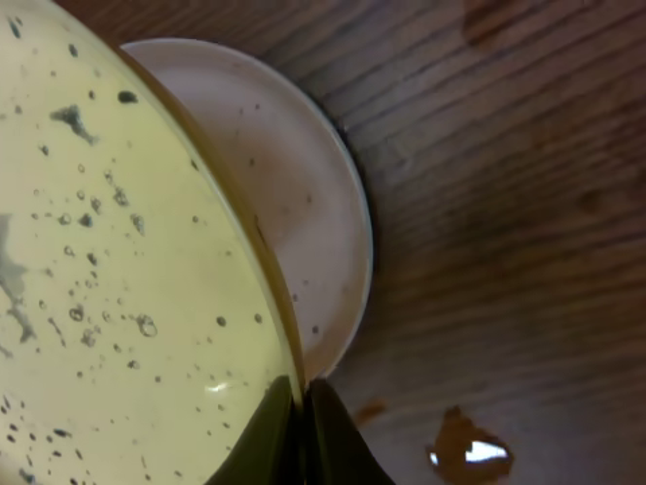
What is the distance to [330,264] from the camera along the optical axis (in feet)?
0.659

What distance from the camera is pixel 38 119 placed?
0.101 meters

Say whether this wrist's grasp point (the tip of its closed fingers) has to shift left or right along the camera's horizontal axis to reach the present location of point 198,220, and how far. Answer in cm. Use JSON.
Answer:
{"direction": "left", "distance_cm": 2.3}

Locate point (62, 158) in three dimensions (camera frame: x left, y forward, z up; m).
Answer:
(0.063, 0.102, 0.020)

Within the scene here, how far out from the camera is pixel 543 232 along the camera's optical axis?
0.623 ft

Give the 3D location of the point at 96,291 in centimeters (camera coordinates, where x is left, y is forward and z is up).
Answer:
(6.0, 11.3, -1.3)

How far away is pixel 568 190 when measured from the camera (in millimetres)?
185

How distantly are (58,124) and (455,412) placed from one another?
7.95 inches

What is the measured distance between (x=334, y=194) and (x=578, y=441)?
157mm

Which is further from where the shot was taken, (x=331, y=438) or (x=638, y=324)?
(x=638, y=324)

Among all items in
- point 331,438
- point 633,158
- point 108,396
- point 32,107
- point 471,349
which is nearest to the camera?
point 331,438

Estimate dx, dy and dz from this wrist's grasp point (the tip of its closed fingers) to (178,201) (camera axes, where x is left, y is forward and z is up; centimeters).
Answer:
(2.7, 0.2, 4.4)

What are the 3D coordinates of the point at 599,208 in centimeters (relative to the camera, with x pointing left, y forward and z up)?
(-11.3, 18.4, 1.4)

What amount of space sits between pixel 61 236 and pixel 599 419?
0.739ft

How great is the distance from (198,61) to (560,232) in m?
0.170

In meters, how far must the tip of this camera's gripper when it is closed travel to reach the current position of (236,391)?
0.022

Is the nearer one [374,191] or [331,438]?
[331,438]

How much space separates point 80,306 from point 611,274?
7.88 inches

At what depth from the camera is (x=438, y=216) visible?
0.198 meters

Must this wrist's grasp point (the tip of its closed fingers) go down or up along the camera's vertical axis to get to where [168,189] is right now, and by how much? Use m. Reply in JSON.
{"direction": "up", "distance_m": 0.046}

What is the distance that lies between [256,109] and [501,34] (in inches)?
4.15

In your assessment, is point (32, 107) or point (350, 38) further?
point (350, 38)

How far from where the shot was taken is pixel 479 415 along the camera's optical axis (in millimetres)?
210

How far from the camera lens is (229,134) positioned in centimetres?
19.8

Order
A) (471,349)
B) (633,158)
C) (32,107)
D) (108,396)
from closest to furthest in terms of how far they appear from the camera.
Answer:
(32,107)
(108,396)
(633,158)
(471,349)

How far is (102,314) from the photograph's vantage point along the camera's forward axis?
4.50 inches

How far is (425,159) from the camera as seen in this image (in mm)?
195
